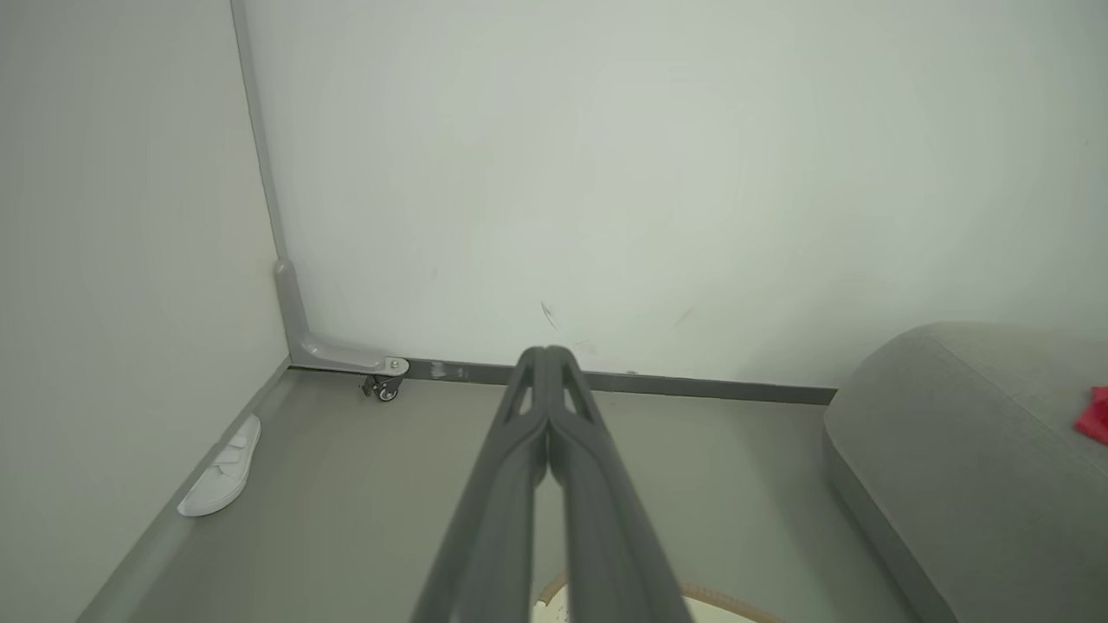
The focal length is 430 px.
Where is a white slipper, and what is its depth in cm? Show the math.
Location: (221, 483)
Edges: (195, 516), (260, 434)
Apparent size = √((260 - 195)² + (516 - 434)²) = 105 px
Actual size ≈ 13.9 cm
Distance = focal length · actual size / apparent size = 430 · 13.9 / 105 = 56.9 cm
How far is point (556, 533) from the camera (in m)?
0.58
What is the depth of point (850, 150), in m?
0.64
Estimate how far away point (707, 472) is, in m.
0.72
